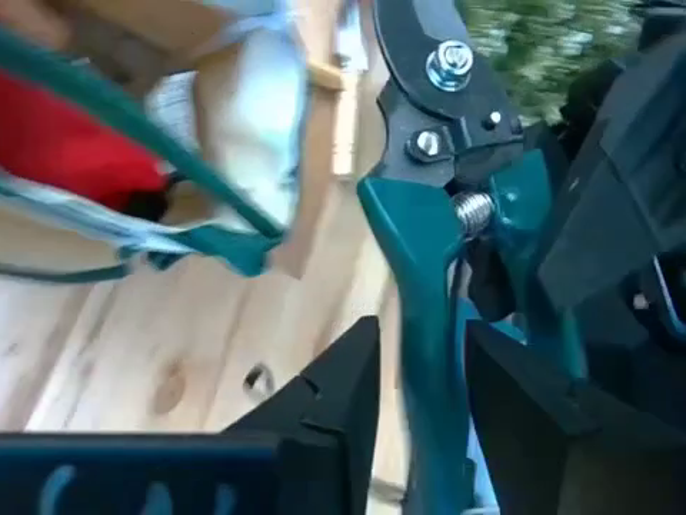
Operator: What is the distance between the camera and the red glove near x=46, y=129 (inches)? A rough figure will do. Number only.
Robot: 7
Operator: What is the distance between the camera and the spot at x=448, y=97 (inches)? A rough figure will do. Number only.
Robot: 4
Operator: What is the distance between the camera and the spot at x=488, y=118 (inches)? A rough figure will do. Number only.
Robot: 4
